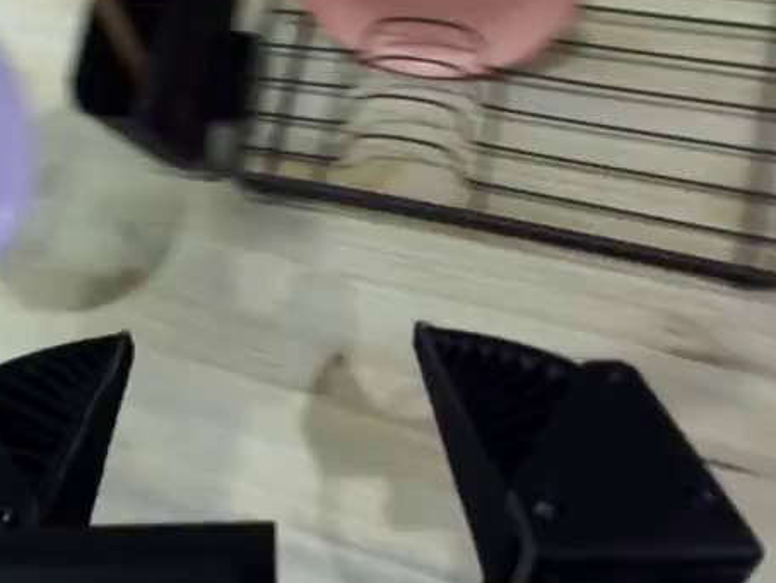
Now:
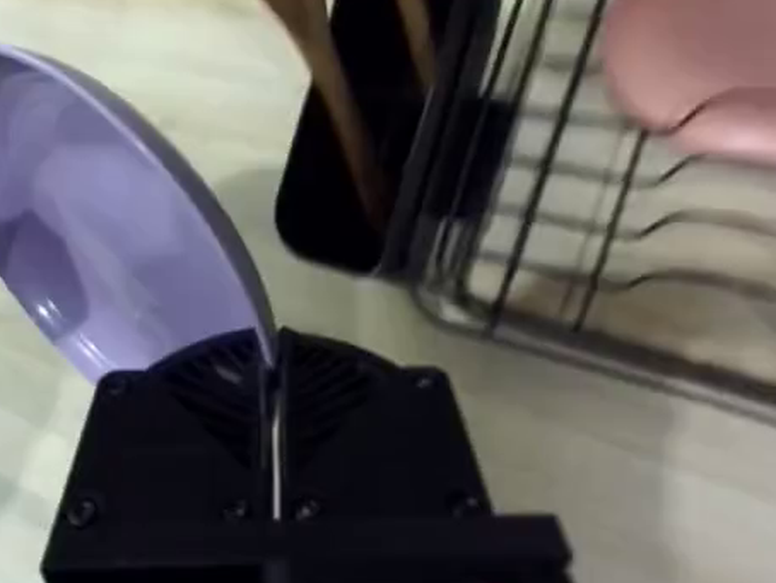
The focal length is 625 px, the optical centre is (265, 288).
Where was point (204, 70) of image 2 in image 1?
[42, 22]
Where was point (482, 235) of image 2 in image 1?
[258, 129]
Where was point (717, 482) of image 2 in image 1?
[426, 290]
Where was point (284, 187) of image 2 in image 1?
[77, 57]
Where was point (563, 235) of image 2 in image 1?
[314, 124]
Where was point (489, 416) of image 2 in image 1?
[269, 265]
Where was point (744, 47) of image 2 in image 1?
out of view
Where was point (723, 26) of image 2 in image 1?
out of view
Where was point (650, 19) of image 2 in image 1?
out of view
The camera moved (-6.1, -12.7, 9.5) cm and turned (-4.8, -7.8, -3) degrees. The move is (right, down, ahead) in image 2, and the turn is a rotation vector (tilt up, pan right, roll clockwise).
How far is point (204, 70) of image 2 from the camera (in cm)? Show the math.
In image 1: (42, 22)
Lens distortion: small
Without the rotation = (42, 22) rotated by (4.8, 7.8, 3) degrees = (142, -40)
Parallax in y = -40 - 70 = -110 px
Pixels from centre = -40 - 288 = -328 px
Depth = (focal length × move down - pixels from centre × move ahead) / parallax = (625 × (-12.7) - (-328) × 9.5) / (-110) = (-7937.5 - (-3116)) / (-110) = -4821.5 / (-110) = 43.8 cm
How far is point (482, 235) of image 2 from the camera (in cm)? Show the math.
In image 1: (258, 129)
Lens distortion: small
Without the rotation = (258, 129) rotated by (4.8, 7.8, 3) degrees = (354, 72)
Parallax in y = 72 - 235 = -163 px
Pixels from centre = 72 - 288 = -216 px
Depth = (focal length × move down - pixels from centre × move ahead) / parallax = (625 × (-12.7) - (-216) × 9.5) / (-163) = (-7937.5 - (-2052)) / (-163) = -5885.5 / (-163) = 36.1 cm
